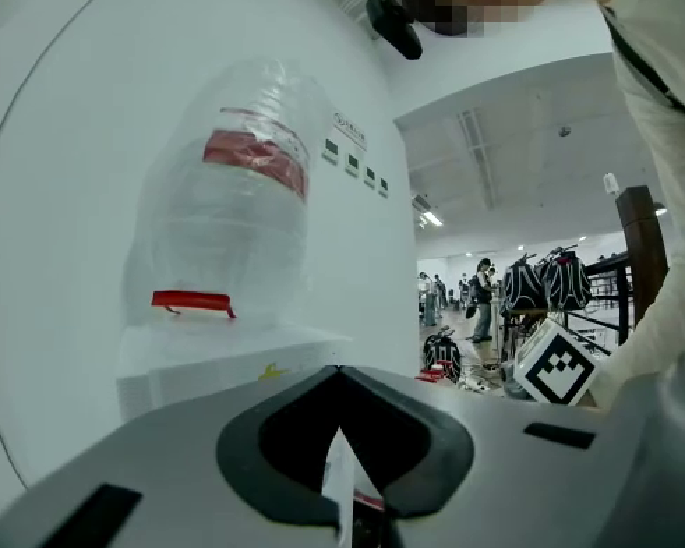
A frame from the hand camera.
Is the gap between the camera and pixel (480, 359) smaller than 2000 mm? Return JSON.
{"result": false}

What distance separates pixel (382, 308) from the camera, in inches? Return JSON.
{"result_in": 37.8}

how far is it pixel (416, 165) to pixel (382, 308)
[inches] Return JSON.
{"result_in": 149.8}

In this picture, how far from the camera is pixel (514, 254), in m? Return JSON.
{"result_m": 4.345}

